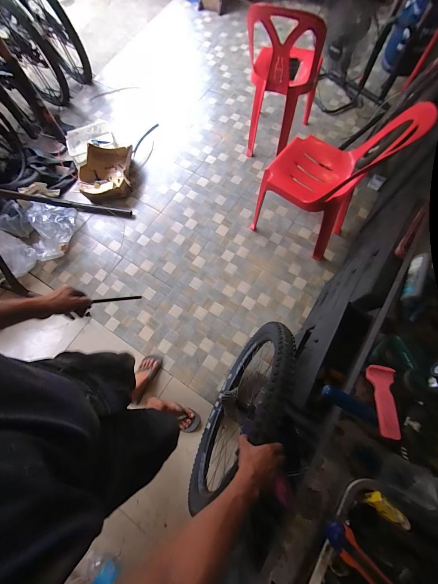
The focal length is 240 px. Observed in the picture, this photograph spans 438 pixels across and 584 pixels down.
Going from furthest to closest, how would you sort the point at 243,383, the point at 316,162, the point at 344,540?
the point at 316,162 > the point at 243,383 > the point at 344,540

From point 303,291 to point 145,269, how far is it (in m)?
0.967

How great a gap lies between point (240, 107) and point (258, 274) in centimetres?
140.0

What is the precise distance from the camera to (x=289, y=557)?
392 millimetres

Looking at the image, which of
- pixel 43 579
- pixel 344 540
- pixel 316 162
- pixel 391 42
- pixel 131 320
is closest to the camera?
pixel 43 579

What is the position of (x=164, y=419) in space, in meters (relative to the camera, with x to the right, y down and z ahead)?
(-0.177, 0.416, 0.794)

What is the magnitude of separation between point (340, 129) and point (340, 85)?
0.508 metres

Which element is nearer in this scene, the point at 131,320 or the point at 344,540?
the point at 344,540

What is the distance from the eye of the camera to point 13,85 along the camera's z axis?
1.585m

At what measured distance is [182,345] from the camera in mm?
1354

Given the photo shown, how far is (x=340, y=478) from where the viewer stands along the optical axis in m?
0.425

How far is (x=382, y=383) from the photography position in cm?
43.9

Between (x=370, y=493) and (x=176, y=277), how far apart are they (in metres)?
1.296

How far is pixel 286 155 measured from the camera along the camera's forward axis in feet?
4.038

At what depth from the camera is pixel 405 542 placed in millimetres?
344

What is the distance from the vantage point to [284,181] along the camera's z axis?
4.181 ft

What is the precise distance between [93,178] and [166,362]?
1.300 m

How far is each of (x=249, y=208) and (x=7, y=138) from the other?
1795mm

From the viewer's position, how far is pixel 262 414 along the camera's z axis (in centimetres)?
61.3

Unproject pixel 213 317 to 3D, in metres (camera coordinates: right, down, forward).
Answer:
(-0.030, 0.147, 1.394)

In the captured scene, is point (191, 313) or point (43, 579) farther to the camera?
point (191, 313)

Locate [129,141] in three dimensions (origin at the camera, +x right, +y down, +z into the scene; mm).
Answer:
(-690, -1158, 1868)

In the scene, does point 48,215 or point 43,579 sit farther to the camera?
point 48,215
